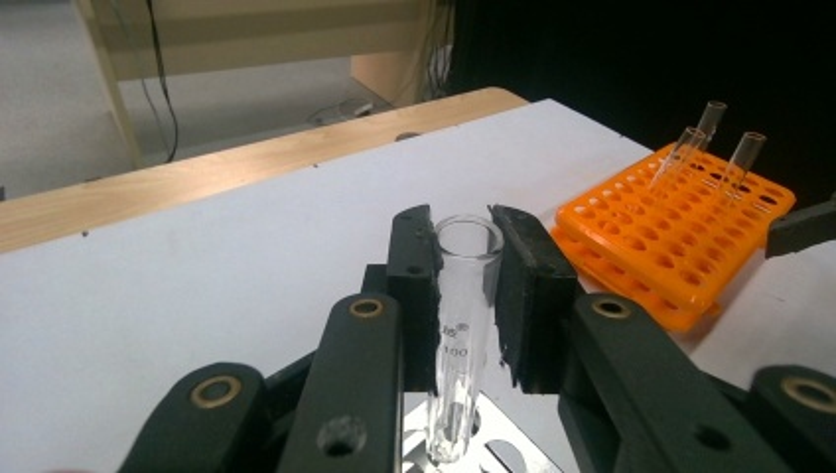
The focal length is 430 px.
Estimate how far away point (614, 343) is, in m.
0.064
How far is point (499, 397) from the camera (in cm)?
26.6
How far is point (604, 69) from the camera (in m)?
1.179
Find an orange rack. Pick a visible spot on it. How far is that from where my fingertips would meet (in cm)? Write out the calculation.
Where the fingertips would meet: at (454, 264), depth ~ 11.4 cm
Orange rack: at (663, 245), depth ~ 32.6 cm
Forward = object depth - fingertip depth = 32.6 - 11.4 = 21.2 cm
Right of the fingertips ~ 17.9 cm
Down from the fingertips ~ -0.1 cm
Straight-line distance = sqrt(forward**2 + right**2 + down**2) = sqrt(21.2**2 + 17.9**2 + (-0.1)**2) = 27.7 cm
